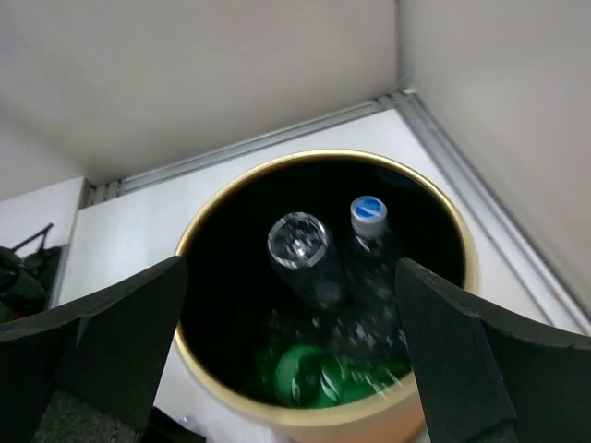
Query: Depth check: which is nearer the camera, the blue-capped bottle at pixel (369, 210) or the spot at (259, 94)? Reply in plain English.
Result: The blue-capped bottle at pixel (369, 210) sits closer.
Query: Tell me if the spot at (324, 51) is nearer to the camera than 20 inches. Answer yes or no.
Result: No.
Query: How far does the spot at (45, 304) lie from the point of view of this shot? No need to be exact. Reply in plain English.
Result: I'd estimate 24 inches.
Query: closest to cam between the spot at (185, 278) and the spot at (439, 279)? Reply in plain English.
Result: The spot at (439, 279) is the nearer one.
Query: Find the distance between the spot at (480, 147) and the camera. No need to be exact. Reply in plain English.
Result: It's roughly 23 inches from the lens.
Query: Estimate the real-world distance between the spot at (188, 174) and the blue-capped bottle at pixel (369, 210). No need to be exact. Reply in plain English.
Result: Roughly 21 inches.
Query: The spot at (188, 174) is how far from the camera? No need to be exact. Reply in plain English.
Result: Around 30 inches.
Query: For the log: distance between the spot at (480, 147) and the spot at (185, 278)? No need to be exact. Reply in plain English.
Result: 22 inches
